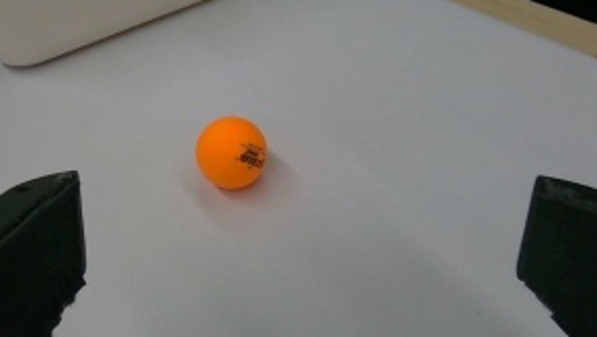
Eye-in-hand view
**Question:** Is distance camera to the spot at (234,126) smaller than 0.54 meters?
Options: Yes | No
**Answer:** Yes

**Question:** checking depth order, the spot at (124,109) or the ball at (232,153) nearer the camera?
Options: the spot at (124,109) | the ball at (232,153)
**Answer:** the ball at (232,153)

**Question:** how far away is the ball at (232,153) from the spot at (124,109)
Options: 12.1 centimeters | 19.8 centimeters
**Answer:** 12.1 centimeters

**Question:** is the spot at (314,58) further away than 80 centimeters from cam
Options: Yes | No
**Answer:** No

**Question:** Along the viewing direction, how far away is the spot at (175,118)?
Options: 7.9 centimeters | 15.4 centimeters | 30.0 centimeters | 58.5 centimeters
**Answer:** 30.0 centimeters

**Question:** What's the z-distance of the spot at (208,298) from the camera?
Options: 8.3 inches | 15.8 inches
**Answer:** 8.3 inches

